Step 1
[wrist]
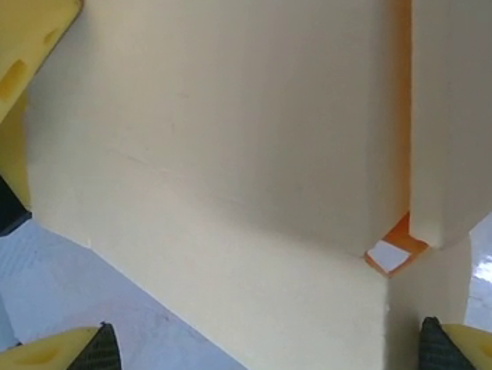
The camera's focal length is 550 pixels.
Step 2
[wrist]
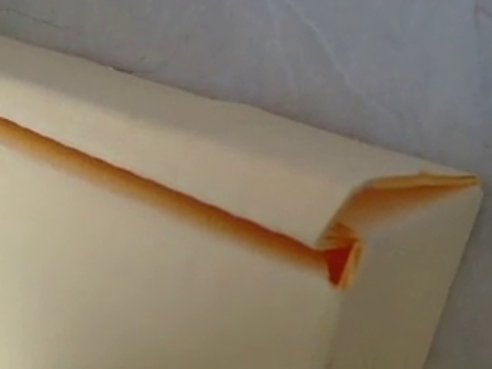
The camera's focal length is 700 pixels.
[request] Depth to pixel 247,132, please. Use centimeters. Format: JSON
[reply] {"estimate_cm": 8.0}
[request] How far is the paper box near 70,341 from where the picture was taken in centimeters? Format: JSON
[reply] {"estimate_cm": 7.9}
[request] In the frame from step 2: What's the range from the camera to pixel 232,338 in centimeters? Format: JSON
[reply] {"estimate_cm": 6.7}
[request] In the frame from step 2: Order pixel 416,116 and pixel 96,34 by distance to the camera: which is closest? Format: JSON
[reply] {"estimate": "pixel 416,116"}
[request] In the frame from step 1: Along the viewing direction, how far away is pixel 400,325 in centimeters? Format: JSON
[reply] {"estimate_cm": 9.1}
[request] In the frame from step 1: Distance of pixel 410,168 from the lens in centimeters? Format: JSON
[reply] {"estimate_cm": 8.0}
